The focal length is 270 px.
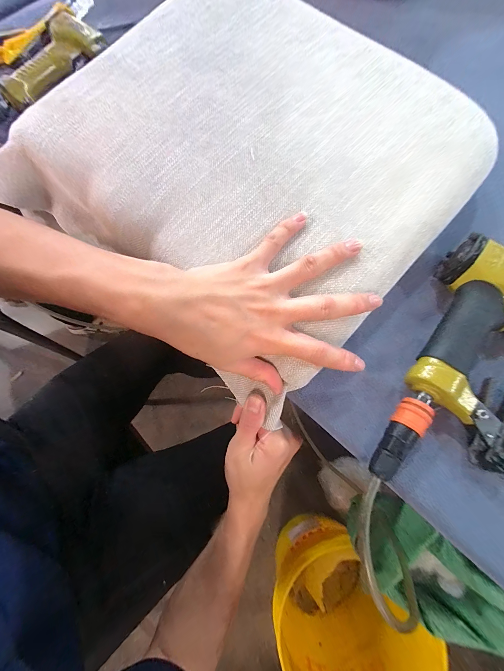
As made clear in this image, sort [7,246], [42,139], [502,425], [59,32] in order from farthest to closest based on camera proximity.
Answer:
[59,32]
[42,139]
[502,425]
[7,246]

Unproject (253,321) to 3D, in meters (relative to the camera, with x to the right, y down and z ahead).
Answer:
(0.000, -0.009, 0.215)

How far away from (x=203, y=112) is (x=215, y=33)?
0.108 metres

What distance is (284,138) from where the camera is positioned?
29.4cm

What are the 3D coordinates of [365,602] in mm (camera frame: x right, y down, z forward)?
(320, 763, 712)

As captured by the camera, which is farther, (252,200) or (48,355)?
(48,355)

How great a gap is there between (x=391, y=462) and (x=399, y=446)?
0.050 feet

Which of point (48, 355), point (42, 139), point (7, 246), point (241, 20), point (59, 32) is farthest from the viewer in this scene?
point (48, 355)

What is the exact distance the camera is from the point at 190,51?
0.322 m

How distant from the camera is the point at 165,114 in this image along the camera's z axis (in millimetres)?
297

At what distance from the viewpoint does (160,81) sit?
0.309 meters

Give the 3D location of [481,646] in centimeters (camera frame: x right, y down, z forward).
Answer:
(31.3, 42.8, 34.7)

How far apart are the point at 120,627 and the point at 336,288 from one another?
637 millimetres

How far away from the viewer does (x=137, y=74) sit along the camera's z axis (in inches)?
12.23

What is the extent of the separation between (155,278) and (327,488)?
873mm

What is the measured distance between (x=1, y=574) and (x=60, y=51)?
0.640 meters

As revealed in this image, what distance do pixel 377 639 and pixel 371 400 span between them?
0.796 metres

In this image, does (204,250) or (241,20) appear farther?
(241,20)

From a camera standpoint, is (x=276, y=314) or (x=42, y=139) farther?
(x=42, y=139)

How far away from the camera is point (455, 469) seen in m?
0.243

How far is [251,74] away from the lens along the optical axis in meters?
0.317

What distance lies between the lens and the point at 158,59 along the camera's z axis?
316mm

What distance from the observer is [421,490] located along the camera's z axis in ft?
0.772
